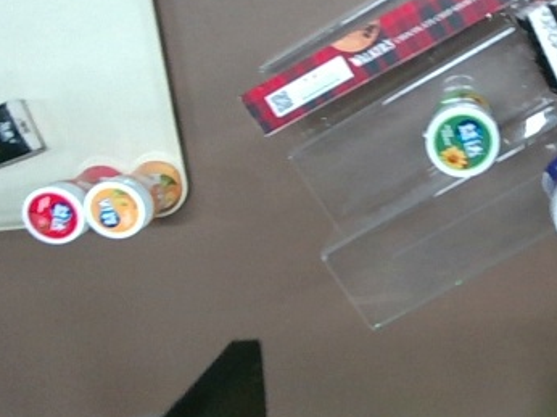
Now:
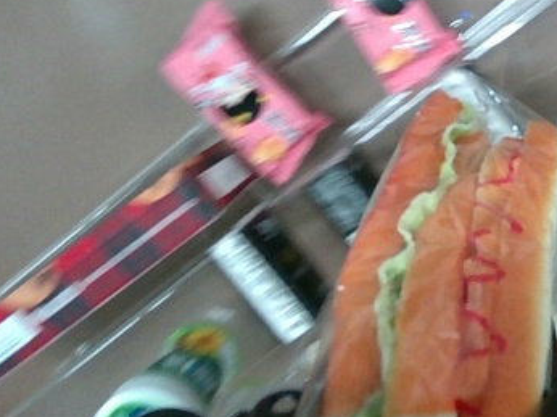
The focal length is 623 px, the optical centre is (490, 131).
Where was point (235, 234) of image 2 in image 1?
[543, 7]
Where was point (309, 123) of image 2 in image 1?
out of view
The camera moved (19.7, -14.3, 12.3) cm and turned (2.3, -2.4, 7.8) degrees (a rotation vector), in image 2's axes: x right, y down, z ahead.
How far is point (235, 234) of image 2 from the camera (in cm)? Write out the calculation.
In image 1: (543, 7)
Lens distortion: small
Corrected for the turn = (543, 7) rotated by (-2.3, 2.4, -7.8) degrees = (553, 25)
Shift in x = 553 - 235 = 318 px
Pixels from centre = 553 - 490 = 63 px
Depth = (focal length * move right - pixels from centre * move ahead) / shift = (623 * 19.7 - 63 * 12.3) / 318 = (12273.1 - 774.9) / 318 = 11498.2 / 318 = 36.2 cm
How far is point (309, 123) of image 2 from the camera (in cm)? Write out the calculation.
In image 1: out of view, so can't triangulate
Depth ≈ 42.5 cm
